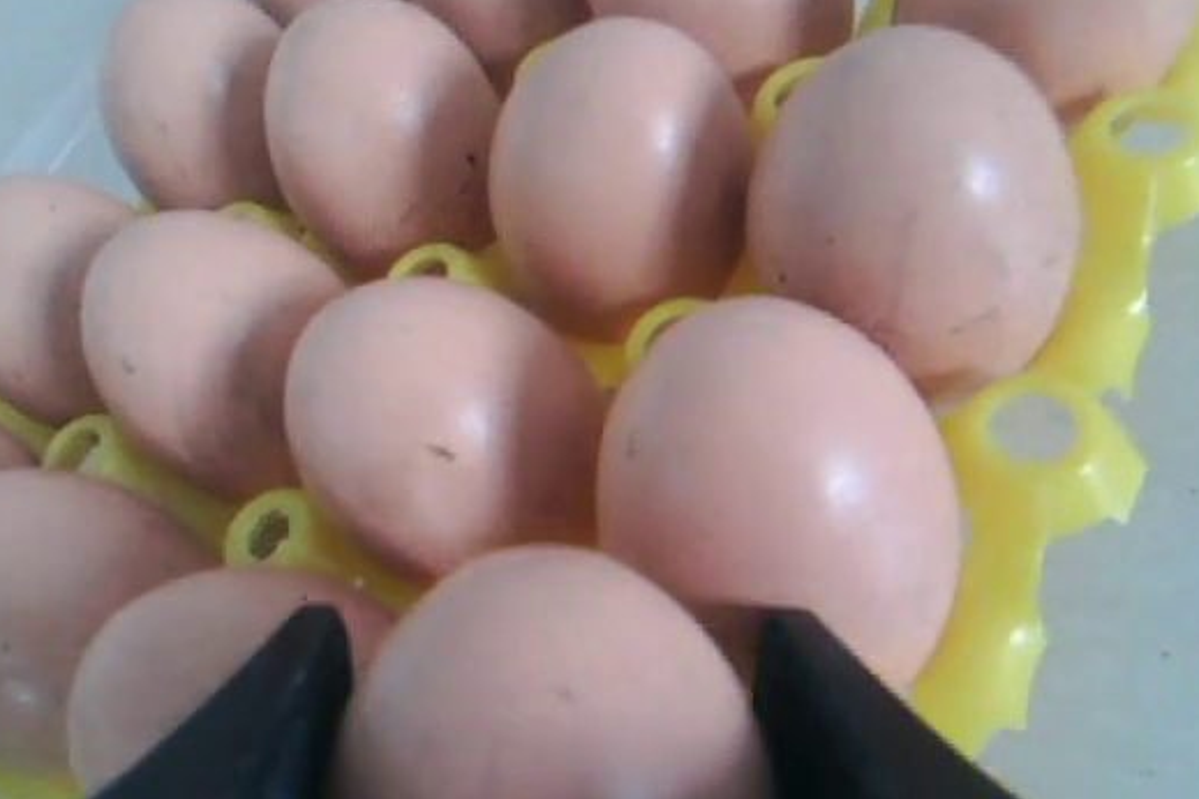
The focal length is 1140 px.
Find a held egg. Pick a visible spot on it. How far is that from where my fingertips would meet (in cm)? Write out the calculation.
Where the fingertips would meet: pixel (558, 693), depth: about 12.0 cm
Held egg: pixel (544, 783), depth: about 8.7 cm
Ahead = object depth - fingertip depth = 8.7 - 12.0 = -3.3 cm
Right of the fingertips: about -0.1 cm
Down from the fingertips: about -0.2 cm
Distance = sqrt(ahead^2 + right^2 + down^2) = sqrt((-3.3)^2 + (-0.1)^2 + (-0.2)^2) = 3.3 cm
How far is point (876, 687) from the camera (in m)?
0.099
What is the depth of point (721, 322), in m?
0.132
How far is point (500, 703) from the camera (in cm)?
9.0
